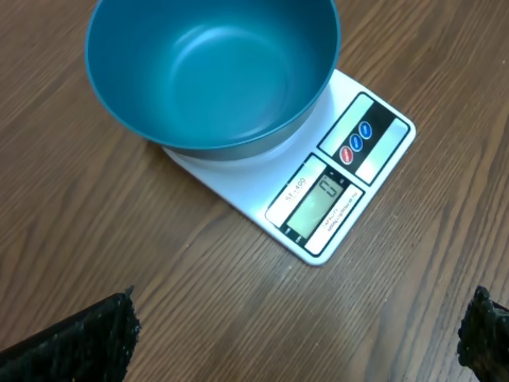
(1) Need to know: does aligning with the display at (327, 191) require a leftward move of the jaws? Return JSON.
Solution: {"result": false}
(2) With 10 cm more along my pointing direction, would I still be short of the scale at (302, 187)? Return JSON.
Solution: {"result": true}
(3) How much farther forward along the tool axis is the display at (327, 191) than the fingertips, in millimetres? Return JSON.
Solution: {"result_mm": 183}
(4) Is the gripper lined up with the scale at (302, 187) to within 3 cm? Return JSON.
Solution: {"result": false}
